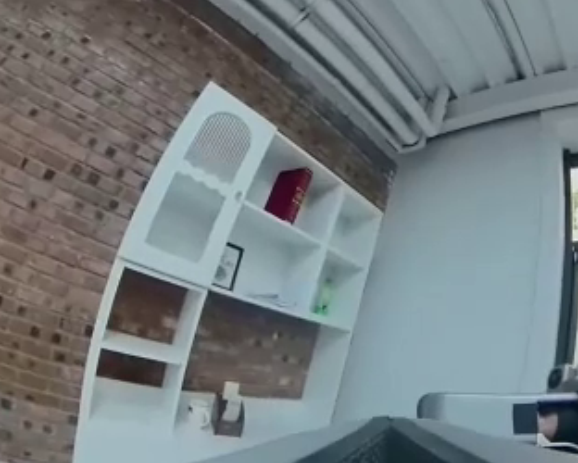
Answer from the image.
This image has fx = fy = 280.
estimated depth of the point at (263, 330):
137.6 cm
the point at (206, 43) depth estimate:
135.9 cm
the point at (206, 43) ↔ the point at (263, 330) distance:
144.1 cm
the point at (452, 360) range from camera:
105.5 cm
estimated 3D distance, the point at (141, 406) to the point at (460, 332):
139.1 cm
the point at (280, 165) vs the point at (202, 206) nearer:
The point at (202, 206)
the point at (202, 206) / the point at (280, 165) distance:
48.7 cm
